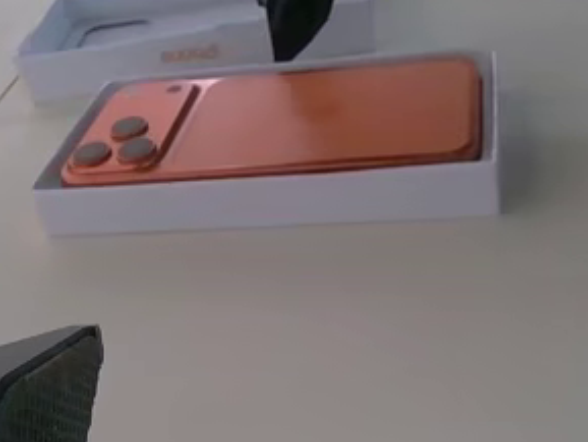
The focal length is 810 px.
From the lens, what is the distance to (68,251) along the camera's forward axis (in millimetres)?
312

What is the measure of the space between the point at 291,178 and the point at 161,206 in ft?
0.173

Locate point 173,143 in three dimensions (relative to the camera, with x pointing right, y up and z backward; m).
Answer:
(-0.045, 0.029, -0.308)

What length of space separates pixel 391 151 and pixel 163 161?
85 millimetres

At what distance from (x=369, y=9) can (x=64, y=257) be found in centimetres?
19.2

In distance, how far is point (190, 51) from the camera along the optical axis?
40.1 centimetres

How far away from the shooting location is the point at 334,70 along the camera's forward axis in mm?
329

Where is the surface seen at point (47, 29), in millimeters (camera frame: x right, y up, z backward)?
(-134, 104, -444)

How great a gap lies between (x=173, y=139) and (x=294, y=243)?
0.064 m

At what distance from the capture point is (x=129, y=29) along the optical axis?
0.467 m

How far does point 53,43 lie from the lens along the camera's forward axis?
450 millimetres

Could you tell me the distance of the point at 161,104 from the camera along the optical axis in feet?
1.092

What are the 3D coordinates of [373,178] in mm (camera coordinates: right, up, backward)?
(27, 14, -271)

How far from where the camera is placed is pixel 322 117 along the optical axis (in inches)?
11.91

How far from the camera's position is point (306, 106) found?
1.019ft

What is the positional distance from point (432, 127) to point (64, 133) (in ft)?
0.640

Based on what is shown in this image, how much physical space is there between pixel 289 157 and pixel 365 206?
0.102ft

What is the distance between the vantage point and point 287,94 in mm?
321
